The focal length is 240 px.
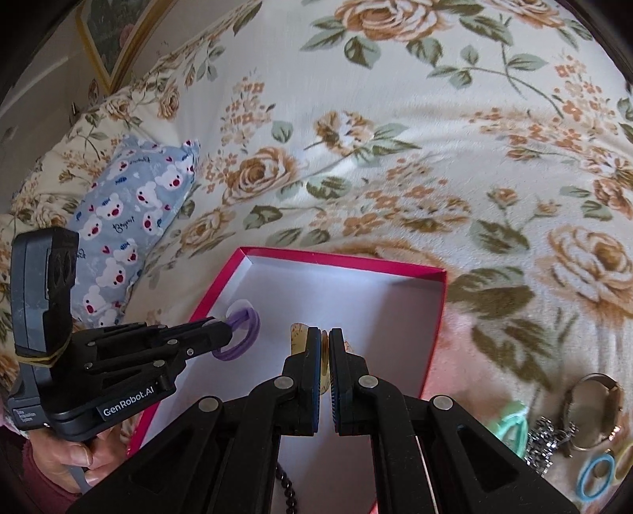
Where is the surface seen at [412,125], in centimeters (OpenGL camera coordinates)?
(14.3, 22.8, -31.4)

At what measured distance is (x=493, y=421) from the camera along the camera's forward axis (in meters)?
0.105

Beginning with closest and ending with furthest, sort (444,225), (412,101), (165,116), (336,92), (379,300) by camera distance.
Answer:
1. (379,300)
2. (444,225)
3. (412,101)
4. (336,92)
5. (165,116)

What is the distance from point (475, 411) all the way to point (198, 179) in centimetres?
66.2

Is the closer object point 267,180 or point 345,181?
point 345,181

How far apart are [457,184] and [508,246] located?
11.0 cm

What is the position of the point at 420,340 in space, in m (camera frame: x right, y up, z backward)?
(0.069, -0.049, -0.155)

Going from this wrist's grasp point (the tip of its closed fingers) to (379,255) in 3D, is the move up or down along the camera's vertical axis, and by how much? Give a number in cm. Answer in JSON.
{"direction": "up", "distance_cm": 5.2}

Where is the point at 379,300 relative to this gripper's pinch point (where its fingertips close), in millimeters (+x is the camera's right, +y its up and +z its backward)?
(45, 13, -62)

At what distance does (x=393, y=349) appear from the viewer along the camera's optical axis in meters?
0.162

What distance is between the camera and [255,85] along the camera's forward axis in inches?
13.88

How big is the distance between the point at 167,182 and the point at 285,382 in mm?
624

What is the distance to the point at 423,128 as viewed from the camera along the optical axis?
30.8cm

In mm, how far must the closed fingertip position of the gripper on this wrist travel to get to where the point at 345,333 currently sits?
60

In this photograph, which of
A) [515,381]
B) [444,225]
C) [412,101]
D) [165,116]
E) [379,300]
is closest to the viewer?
[515,381]

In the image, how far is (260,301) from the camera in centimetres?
23.6

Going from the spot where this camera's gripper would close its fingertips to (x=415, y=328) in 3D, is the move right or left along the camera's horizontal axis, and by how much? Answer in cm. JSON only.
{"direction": "right", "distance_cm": 6.7}

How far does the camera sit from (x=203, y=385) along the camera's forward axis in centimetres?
19.4

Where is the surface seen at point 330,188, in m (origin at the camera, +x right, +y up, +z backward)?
(0.013, 0.121, -0.346)

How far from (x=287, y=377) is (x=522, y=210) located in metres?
0.267

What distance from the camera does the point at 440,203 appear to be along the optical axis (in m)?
0.245

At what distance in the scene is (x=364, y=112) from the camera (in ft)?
1.060

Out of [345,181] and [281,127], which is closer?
[345,181]

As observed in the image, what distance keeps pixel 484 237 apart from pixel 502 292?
61 mm

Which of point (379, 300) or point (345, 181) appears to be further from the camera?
point (345, 181)

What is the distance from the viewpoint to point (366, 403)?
69 mm

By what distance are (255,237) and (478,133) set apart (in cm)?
37.6
